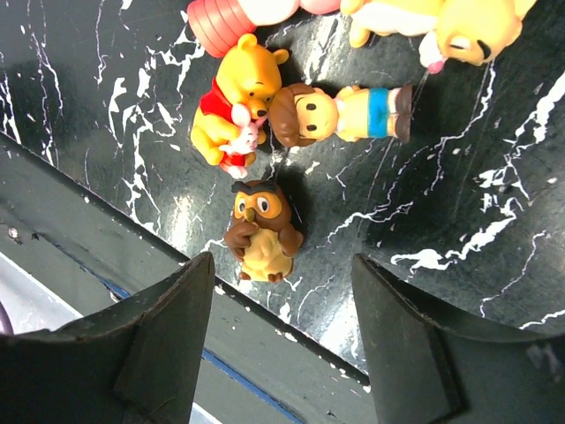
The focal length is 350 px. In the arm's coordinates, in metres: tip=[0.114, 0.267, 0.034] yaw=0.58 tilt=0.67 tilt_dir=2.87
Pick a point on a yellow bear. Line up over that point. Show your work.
Yellow bear: at (227, 110)
Going straight down, the gripper lands at: (285, 257)
Offset right in the image ≈ -0.021 m
Offset up in the image ≈ 0.061 m
Image right, in the arm's axes = (cos(yaw), sin(yaw)) = (cos(0.58), sin(0.58)) = (0.836, 0.548)
Image up, in the arm's axes = (-sin(yaw), cos(yaw)) = (-0.548, 0.836)
Move = offset right × image right + offset up × image up = -0.021 × (0.836, 0.548) + 0.061 × (-0.548, 0.836) = (-0.051, 0.039) m
Target = tip + move = (0.114, 0.267) + (-0.051, 0.039) = (0.063, 0.306) m
Length of the move = √((-0.051)² + 0.039²) = 0.064 m
Lined up to begin with (within 0.02 m)? 0.064 ≥ 0.02, so no
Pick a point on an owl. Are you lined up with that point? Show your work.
Owl: at (262, 231)
Going straight down, the gripper lands at: (285, 257)
Offset right in the image ≈ -0.009 m
Offset up in the image ≈ 0.012 m
Image right, in the arm's axes = (cos(yaw), sin(yaw)) = (cos(0.58), sin(0.58)) = (0.836, 0.548)
Image up, in the arm's axes = (-sin(yaw), cos(yaw)) = (-0.548, 0.836)
Move = offset right × image right + offset up × image up = -0.009 × (0.836, 0.548) + 0.012 × (-0.548, 0.836) = (-0.014, 0.005) m
Target = tip + move = (0.114, 0.267) + (-0.014, 0.005) = (0.100, 0.272) m
Length of the move = √((-0.014)² + 0.005²) = 0.015 m
Lined up (within 0.02 m)? 0.015 < 0.02, so yes
